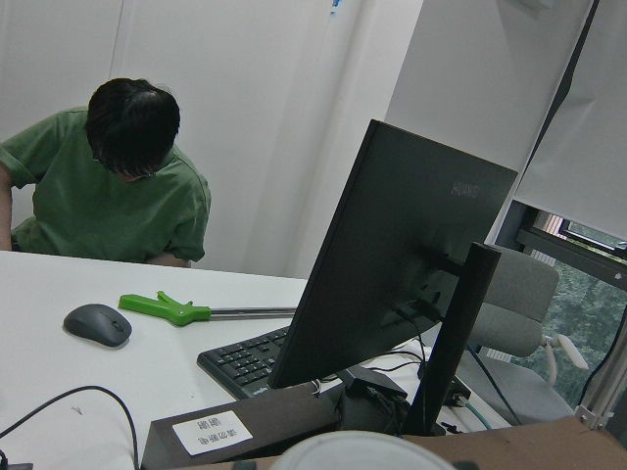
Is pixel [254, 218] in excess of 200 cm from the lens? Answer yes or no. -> Yes
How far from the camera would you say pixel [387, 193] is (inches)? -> 19.2 in, roughly.
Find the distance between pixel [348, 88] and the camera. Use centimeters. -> Its depth is about 205.2 cm.
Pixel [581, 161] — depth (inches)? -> I'd estimate 82.6 in.
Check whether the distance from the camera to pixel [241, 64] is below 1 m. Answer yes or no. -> No
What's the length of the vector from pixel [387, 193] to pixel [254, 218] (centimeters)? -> ~204.0 cm
